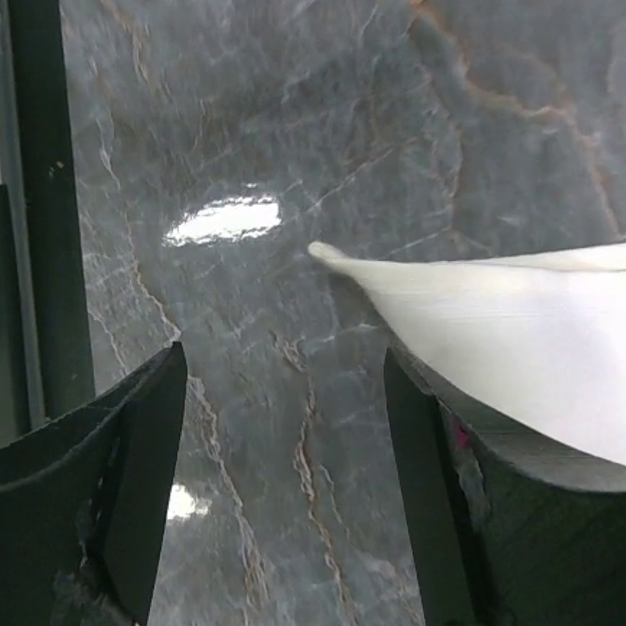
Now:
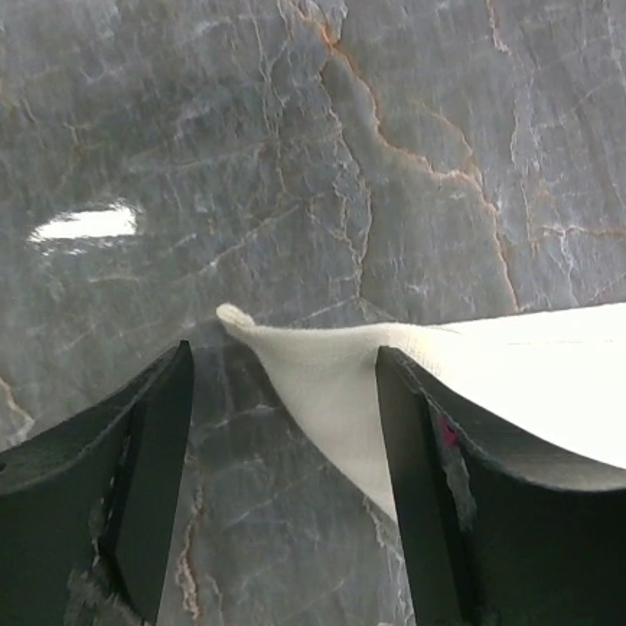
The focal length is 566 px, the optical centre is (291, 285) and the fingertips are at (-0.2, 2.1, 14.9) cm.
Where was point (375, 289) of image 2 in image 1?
[467, 221]
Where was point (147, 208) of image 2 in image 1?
[262, 161]
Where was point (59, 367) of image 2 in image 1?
[198, 290]
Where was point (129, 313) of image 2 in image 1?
[250, 248]
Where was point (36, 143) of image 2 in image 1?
[175, 115]
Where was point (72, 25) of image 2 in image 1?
[198, 19]
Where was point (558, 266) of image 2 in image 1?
out of view
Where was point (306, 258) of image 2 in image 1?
[400, 196]
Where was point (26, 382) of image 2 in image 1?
[174, 302]
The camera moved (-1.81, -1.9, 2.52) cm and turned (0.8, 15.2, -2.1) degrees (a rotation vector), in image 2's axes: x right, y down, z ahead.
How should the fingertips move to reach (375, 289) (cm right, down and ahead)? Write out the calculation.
Match in image 1: (467, 221)
Lens distortion: small
With the camera's turn undone = (467, 221) rotated by (-0.8, -15.2, 2.1) degrees = (313, 235)
Disparity in x = 313 - 375 = -62 px
Pixels from centre = 313 - 291 = 22 px
Depth = (focal length * move right - pixels from centre * move ahead) / disparity = (566 * (-1.81) - 22 * 2.52) / (-62) = (-1024.46 - 55.44) / (-62) = -1079.9 / (-62) = 17.4 cm
Right of the camera = (x - centre x) * depth / focal length = (375 - 291) * 17.4 / 566 = 2.6 cm
Down from the camera = (y - centre y) * depth / focal length = (289 - 285) * 17.4 / 566 = 0.1 cm
From the fingertips = (right, down, depth) - fingertips = (2.6, 0.1, 17.4) - (-0.2, 2.1, 14.9) = (2.8, -2.0, 2.5) cm
Would closing now pinch that exact spot? no
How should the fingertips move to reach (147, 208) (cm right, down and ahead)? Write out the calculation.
Match in image 1: (262, 161)
Lens distortion: small
With the camera's turn undone = (262, 161) rotated by (-0.8, -15.2, 2.1) degrees = (111, 159)
Disparity in y = 159 - 208 = -49 px
Pixels from centre = 159 - 285 = -126 px
Depth = (focal length * move down - pixels from centre * move ahead) / disparity = (566 * (-1.9) - (-126) * 2.52) / (-49) = (-1075.4 - (-317.52)) / (-49) = -757.88 / (-49) = 15.5 cm
Right of the camera = (x - centre x) * depth / focal length = (147 - 291) * 15.5 / 566 = -3.9 cm
Down from the camera = (y - centre y) * depth / focal length = (208 - 285) * 15.5 / 566 = -2.1 cm
From the fingertips = (right, down, depth) - fingertips = (-3.9, -2.1, 15.5) - (-0.2, 2.1, 14.9) = (-3.7, -4.2, 0.6) cm
Would closing now pinch that exact spot? no
